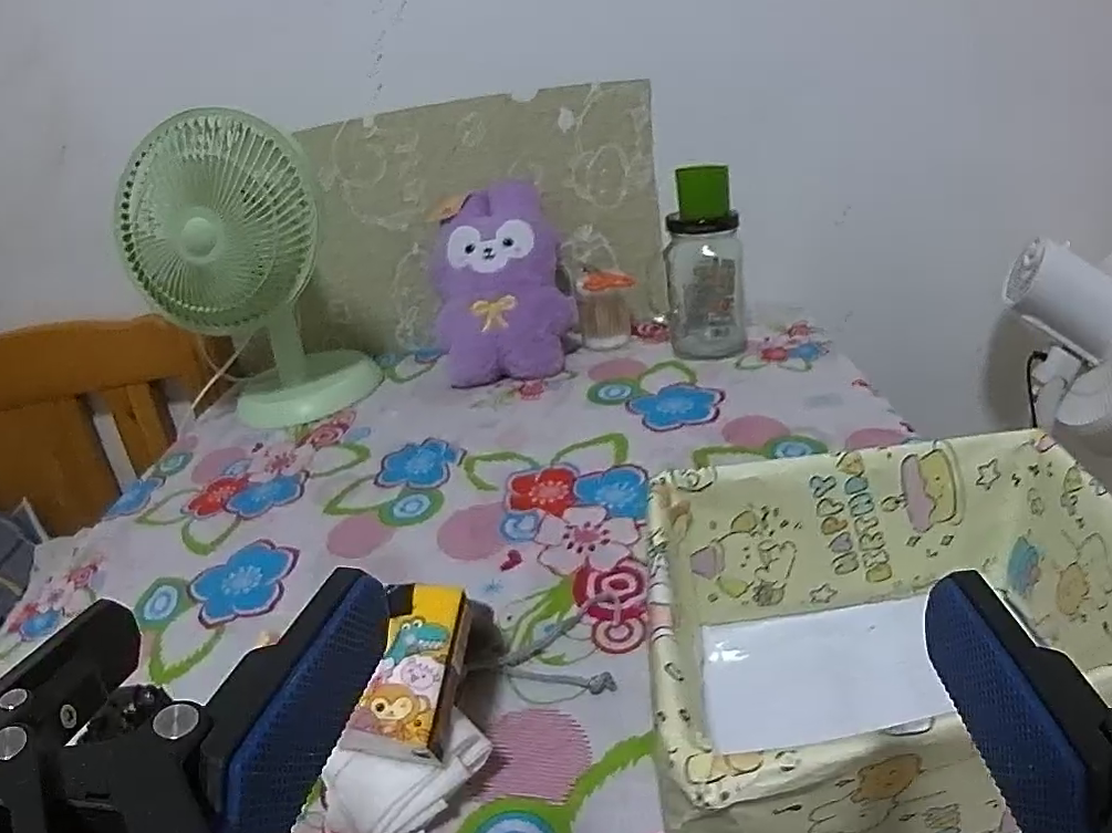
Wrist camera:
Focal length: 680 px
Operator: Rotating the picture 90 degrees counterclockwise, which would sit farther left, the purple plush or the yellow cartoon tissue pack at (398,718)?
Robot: the purple plush
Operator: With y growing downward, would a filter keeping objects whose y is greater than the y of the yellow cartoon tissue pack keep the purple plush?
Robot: no
